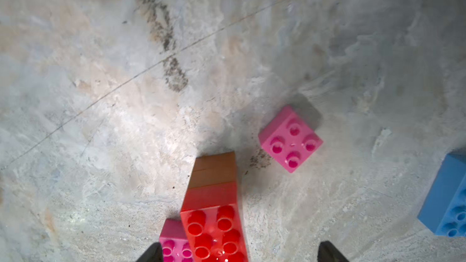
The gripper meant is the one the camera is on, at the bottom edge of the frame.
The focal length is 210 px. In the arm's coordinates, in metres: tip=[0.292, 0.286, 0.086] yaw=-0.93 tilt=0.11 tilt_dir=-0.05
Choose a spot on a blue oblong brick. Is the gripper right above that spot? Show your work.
Blue oblong brick: pixel (463, 195)
Spot straight below the gripper: (235, 216)
Gap right in the picture ≈ 0.179 m
Gap up in the picture ≈ -0.021 m, after correcting for the viewing angle (in raw pixels, the point is above the landing spot)
Picture right, in the arm's axes = (cos(yaw), sin(yaw)) = (cos(-0.93), sin(-0.93)) = (0.598, -0.802)
Picture up, in the arm's axes = (-sin(yaw), cos(yaw)) = (0.802, 0.598)
Move = gap right · picture right + gap up · picture up = 0.179 · (0.598, -0.802) + (-0.021) · (0.802, 0.598) = (0.090, -0.156) m
Target = tip + move = (0.292, 0.286) + (0.090, -0.156) = (0.382, 0.130) m
Length of the move = √(0.090² + (-0.156)²) = 0.180 m
Lined up (within 0.02 m)? 0.180 ≥ 0.02, so no
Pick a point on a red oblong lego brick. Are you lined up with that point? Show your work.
Red oblong lego brick: pixel (217, 240)
Spot straight below the gripper: (235, 216)
Gap right in the picture ≈ -0.010 m
Gap up in the picture ≈ -0.017 m
Picture right, in the arm's axes = (cos(yaw), sin(yaw)) = (cos(-0.93), sin(-0.93)) = (0.598, -0.802)
Picture up, in the arm's axes = (-sin(yaw), cos(yaw)) = (0.802, 0.598)
Move = gap right · picture right + gap up · picture up = -0.010 · (0.598, -0.802) + (-0.017) · (0.802, 0.598) = (-0.020, -0.002) m
Target = tip + move = (0.292, 0.286) + (-0.020, -0.002) = (0.272, 0.284) m
Length of the move = √((-0.020)² + (-0.002)²) = 0.02010 m
Lined up (within 0.02 m)? 0.02010 ≥ 0.02, so no
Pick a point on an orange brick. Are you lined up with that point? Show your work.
Orange brick: pixel (213, 169)
Spot straight below the gripper: (235, 216)
Gap right in the picture ≈ -0.014 m
Gap up in the picture ≈ 0.005 m
Picture right, in the arm's axes = (cos(yaw), sin(yaw)) = (cos(-0.93), sin(-0.93)) = (0.598, -0.802)
Picture up, in the arm's axes = (-sin(yaw), cos(yaw)) = (0.802, 0.598)
Move = gap right · picture right + gap up · picture up = -0.014 · (0.598, -0.802) + 0.005 · (0.802, 0.598) = (-0.004, 0.014) m
Target = tip + move = (0.292, 0.286) + (-0.004, 0.014) = (0.288, 0.300) m
Length of the move = √((-0.004)² + 0.014²) = 0.015 m
Lined up (within 0.02 m)? 0.015 < 0.02, so yes
